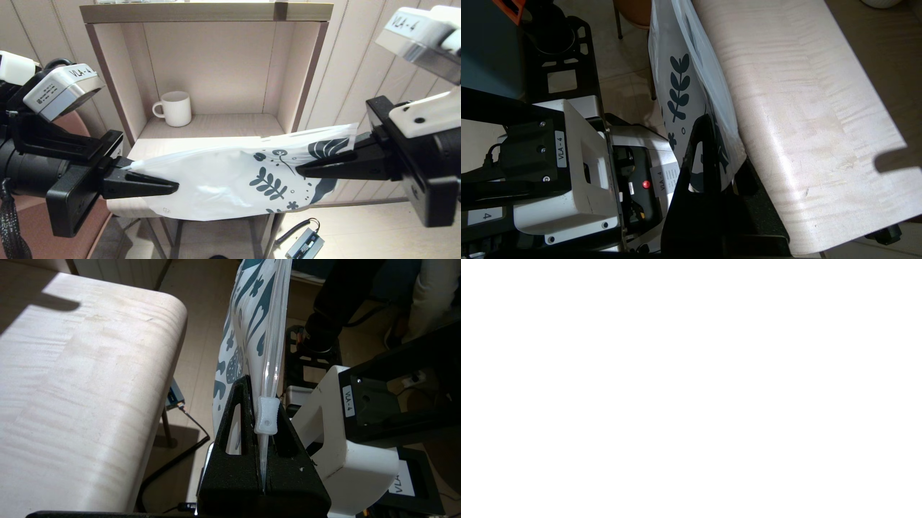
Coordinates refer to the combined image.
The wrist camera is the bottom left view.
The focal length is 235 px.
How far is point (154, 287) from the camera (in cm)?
147.7
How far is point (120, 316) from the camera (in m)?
0.348
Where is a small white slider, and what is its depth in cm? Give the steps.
Position in the image: (266, 421)
Endpoints: (265, 434), (269, 397)
Span in pixels = sqrt((269 - 265)^2 + (434 - 397)^2) = 37 px
Real span: about 1.5 cm
Distance = focal length * real span / span in pixels = 235 * 1.5 / 37 = 9.5 cm
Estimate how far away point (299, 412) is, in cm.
42.3
